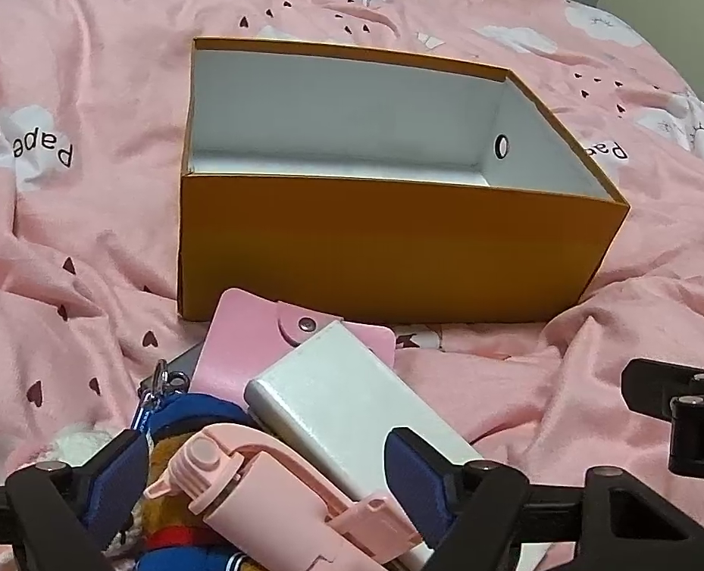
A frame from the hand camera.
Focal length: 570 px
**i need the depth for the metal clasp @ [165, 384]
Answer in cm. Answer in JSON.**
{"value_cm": 27.9}

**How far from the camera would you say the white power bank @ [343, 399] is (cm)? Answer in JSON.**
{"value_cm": 27.7}

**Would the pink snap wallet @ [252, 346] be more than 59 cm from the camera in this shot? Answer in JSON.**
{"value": false}

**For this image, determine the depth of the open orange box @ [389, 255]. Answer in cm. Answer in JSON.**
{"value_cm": 35.3}

